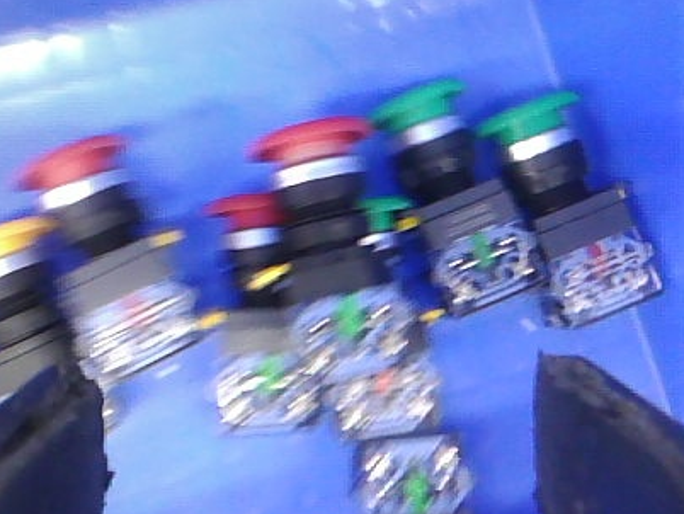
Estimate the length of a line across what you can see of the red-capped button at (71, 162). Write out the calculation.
True span ≈ 3.6 cm
Endpoints: (18, 180), (124, 145)
Apparent span = sqrt((124 - 18)^2 + (180 - 145)^2) = 112 px
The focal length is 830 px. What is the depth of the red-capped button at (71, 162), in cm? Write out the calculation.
Distance from the camera = focal length * true span / apparent span = 830 * 3.6 / 112 = 26.7 cm
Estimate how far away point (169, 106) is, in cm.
30.5
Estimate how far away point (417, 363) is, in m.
0.27
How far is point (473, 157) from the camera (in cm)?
29.1
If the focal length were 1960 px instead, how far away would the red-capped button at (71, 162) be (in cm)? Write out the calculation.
Distance from the camera = focal length * true span / apparent span = 1960 * 3.6 / 112 = 63.0 cm
